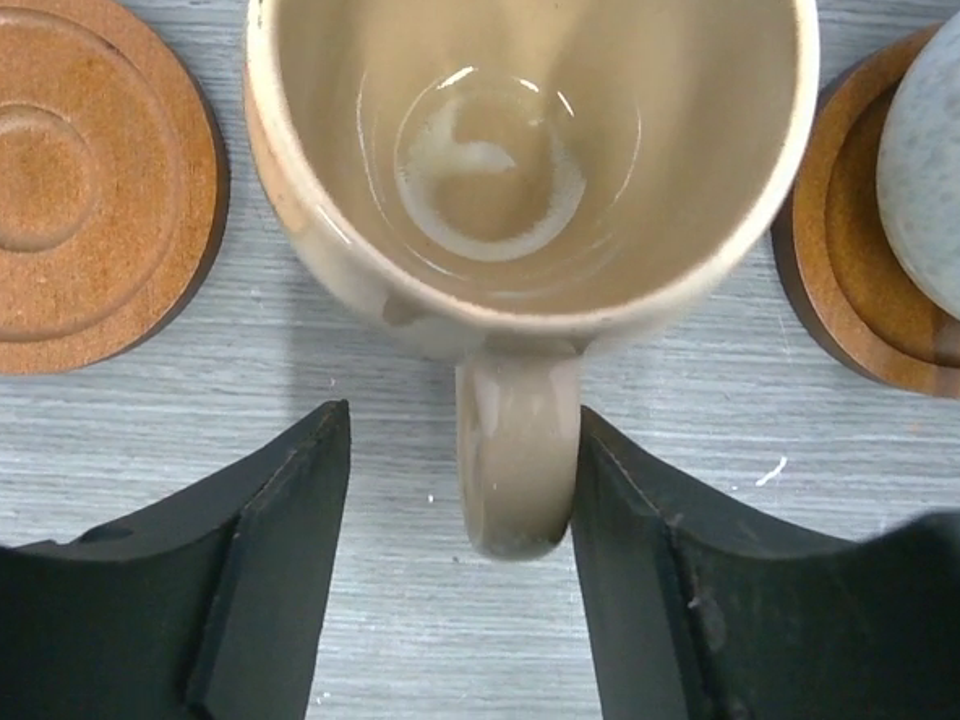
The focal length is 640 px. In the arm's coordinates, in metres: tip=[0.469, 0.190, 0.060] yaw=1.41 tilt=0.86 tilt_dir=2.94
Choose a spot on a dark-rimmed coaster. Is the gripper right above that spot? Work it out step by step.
Dark-rimmed coaster: at (852, 294)
Spot straight below the gripper: (453, 417)
Gap right in the image: about 0.118 m
Gap up in the image: about 0.030 m
Image right, in the arm's axes = (cos(yaw), sin(yaw)) = (cos(1.41), sin(1.41)) = (0.160, 0.987)
Image up, in the arm's axes = (-sin(yaw), cos(yaw)) = (-0.987, 0.160)
Move = gap right * image right + gap up * image up = 0.118 * (0.160, 0.987) + 0.030 * (-0.987, 0.160) = (-0.011, 0.121) m
Goal = tip + move = (0.469, 0.190) + (-0.011, 0.121) = (0.458, 0.311) m
Distance to move = sqrt((-0.011)^2 + 0.121^2) = 0.121 m
Lined up (within 0.02 m)? 0.121 >= 0.02, so no
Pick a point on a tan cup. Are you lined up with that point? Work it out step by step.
Tan cup: at (524, 148)
Spot straight below the gripper: (453, 417)
Gap right in the image: about 0.020 m
Gap up in the image: about 0.069 m
Image right, in the arm's axes = (cos(yaw), sin(yaw)) = (cos(1.41), sin(1.41)) = (0.160, 0.987)
Image up, in the arm's axes = (-sin(yaw), cos(yaw)) = (-0.987, 0.160)
Move = gap right * image right + gap up * image up = 0.020 * (0.160, 0.987) + 0.069 * (-0.987, 0.160) = (-0.065, 0.031) m
Goal = tip + move = (0.469, 0.190) + (-0.065, 0.031) = (0.404, 0.221) m
Distance to move = sqrt((-0.065)^2 + 0.031^2) = 0.072 m
Lined up (within 0.02 m)? 0.072 >= 0.02, so no
